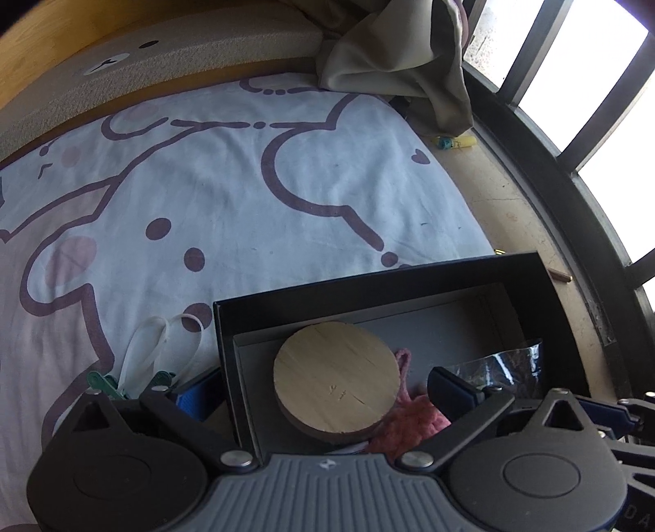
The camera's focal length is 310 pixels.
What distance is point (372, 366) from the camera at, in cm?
15 cm.

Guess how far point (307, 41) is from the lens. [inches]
11 in.

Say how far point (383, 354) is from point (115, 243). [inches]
8 in.

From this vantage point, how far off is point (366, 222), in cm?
23 cm.

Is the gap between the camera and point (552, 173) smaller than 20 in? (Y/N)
Y.

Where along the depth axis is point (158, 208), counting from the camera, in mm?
209 mm.

